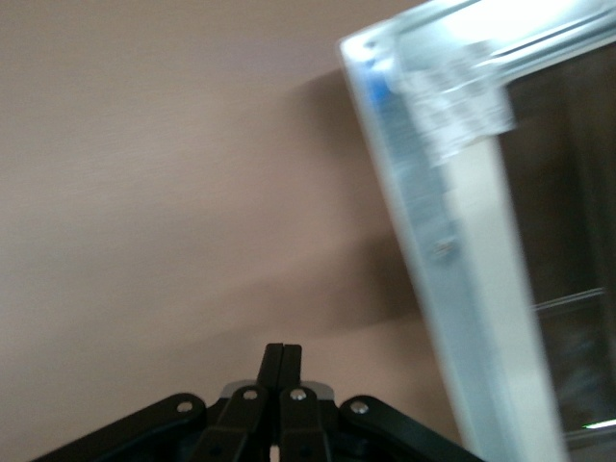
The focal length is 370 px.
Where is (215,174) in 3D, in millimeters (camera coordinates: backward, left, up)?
(-178, 47, 27)

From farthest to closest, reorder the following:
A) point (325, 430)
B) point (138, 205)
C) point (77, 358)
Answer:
point (77, 358)
point (138, 205)
point (325, 430)

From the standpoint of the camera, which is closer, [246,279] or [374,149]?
[374,149]

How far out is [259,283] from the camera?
194mm

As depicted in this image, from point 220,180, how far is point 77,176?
0.07 m

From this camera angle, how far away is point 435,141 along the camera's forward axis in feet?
0.55

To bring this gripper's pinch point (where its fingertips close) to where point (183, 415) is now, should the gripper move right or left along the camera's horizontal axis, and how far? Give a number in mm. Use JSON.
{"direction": "left", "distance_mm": 25}

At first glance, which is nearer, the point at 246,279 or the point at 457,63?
the point at 457,63

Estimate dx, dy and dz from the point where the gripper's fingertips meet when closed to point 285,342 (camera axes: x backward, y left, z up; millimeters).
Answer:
(-48, 5, -7)

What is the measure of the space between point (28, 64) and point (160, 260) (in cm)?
10.7

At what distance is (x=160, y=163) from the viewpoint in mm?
177

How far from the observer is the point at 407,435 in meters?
0.09

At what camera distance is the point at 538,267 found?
0.610ft

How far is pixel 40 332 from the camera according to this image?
0.676ft

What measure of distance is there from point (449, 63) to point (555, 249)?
0.347ft

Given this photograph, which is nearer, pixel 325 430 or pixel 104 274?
pixel 325 430

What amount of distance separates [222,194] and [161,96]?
52 millimetres

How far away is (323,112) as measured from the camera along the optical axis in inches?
6.64

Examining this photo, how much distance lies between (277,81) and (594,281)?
18.6 centimetres

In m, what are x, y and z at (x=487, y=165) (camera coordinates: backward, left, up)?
(-0.172, -0.081, 0.031)

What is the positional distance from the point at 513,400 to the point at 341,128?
180mm

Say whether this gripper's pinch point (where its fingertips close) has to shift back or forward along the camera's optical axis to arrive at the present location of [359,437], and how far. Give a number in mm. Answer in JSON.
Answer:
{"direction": "back", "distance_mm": 58}

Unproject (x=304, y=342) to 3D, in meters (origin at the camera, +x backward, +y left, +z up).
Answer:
(-0.203, 0.004, -0.061)

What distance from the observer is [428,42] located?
15.4 centimetres

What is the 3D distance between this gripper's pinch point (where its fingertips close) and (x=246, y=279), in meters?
0.05

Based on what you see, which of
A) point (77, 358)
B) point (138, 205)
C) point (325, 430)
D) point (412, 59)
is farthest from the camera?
point (77, 358)

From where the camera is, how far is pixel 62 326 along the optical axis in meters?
0.20
